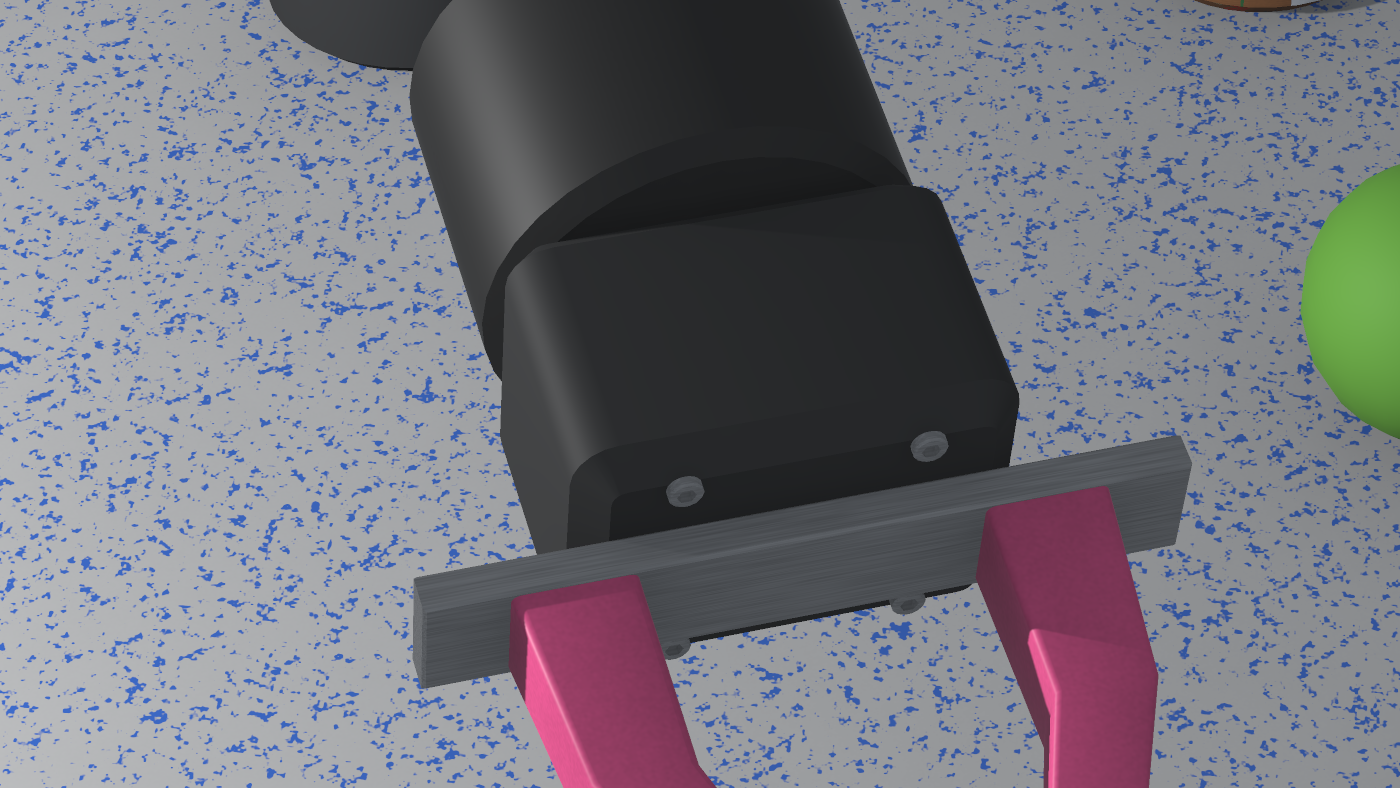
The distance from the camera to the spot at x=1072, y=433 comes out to 102.9 centimeters.
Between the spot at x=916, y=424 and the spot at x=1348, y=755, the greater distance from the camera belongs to the spot at x=1348, y=755.
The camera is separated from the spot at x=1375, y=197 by 100.4 centimeters.
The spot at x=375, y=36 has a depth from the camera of 111.1 centimeters.
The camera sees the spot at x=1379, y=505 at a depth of 101.2 centimeters.
